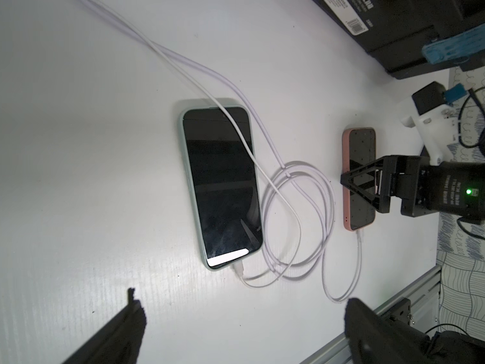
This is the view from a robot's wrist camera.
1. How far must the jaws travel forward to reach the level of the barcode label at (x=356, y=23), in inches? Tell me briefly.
10.7 in or so.
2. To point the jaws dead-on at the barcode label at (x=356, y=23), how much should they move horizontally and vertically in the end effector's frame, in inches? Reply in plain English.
5.5 in right and 5.5 in up to line up with the barcode label at (x=356, y=23).
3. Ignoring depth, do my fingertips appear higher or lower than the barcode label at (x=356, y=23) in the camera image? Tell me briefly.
In the camera image, the fingertips appear lower than the barcode label at (x=356, y=23).
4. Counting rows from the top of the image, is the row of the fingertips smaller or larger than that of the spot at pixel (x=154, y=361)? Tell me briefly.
The row number is smaller for the fingertips.
